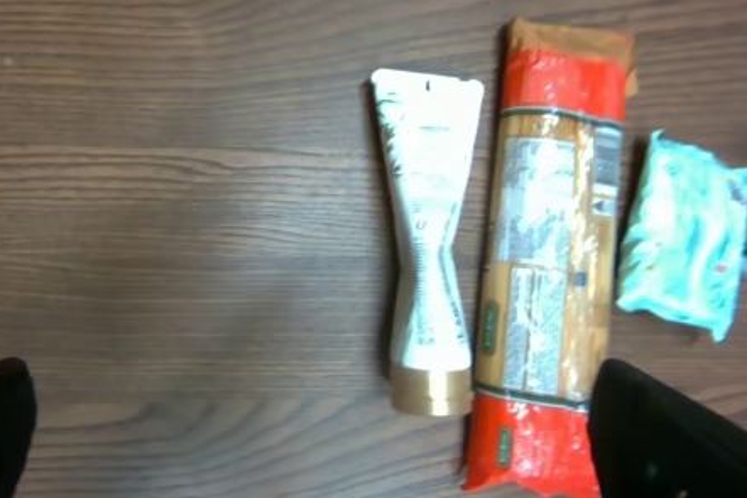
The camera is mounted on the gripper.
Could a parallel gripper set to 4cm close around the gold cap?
yes
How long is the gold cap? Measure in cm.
Looks like 4.3cm.
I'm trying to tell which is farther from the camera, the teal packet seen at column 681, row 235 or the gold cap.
It would be the teal packet.
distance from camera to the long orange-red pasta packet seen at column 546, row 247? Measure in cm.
It's about 34.3cm away.
